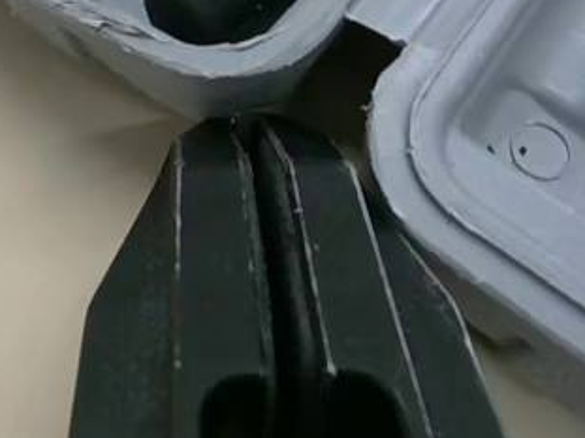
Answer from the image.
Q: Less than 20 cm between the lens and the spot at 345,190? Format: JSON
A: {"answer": true}
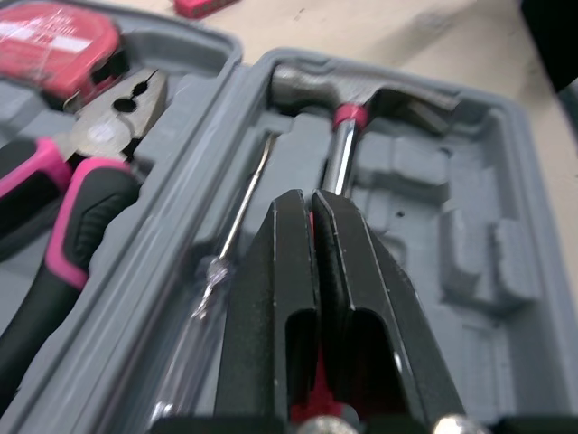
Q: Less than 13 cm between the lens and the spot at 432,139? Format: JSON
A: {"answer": false}
